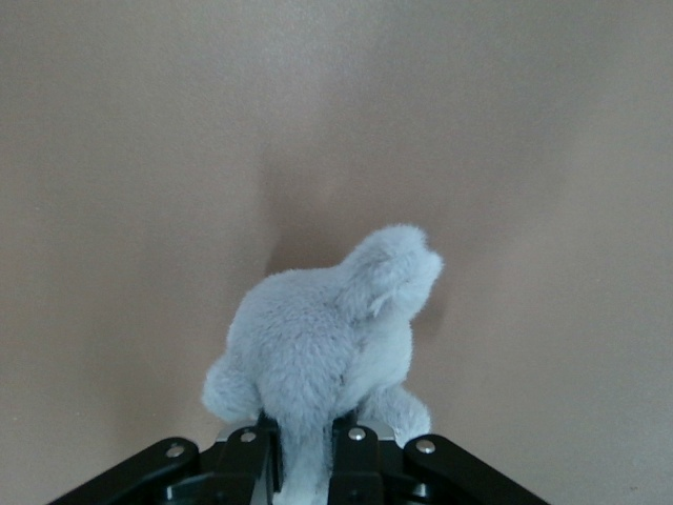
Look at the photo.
Question: Let me check the distance from the point at (155, 226) to the plush at (327, 337). Measure in inches. Round it. Digits only.
Answer: 4

Question: Estimate the camera's range to the point at (354, 429). Measure in inches. Round it. Digits only.
Answer: 5

Question: Check which of the point at (290, 19) and the plush at (327, 337) is farther from the camera.
Answer: point at (290, 19)

Question: How much distance lies between the point at (187, 204) and the point at (290, 19), point to point, in inches? Round it. Digits only.
Answer: 4

Question: Please report the distance between the lens and the point at (244, 461). Measure in inches. Round it. Digits only.
Answer: 4

Question: Between the point at (354, 429) and the point at (90, 161), how far is it, in inches? Round it. Digits only.
Answer: 7

Question: How far does the camera sit from the point at (519, 480), in inches? Round it. Digits only.
Answer: 9

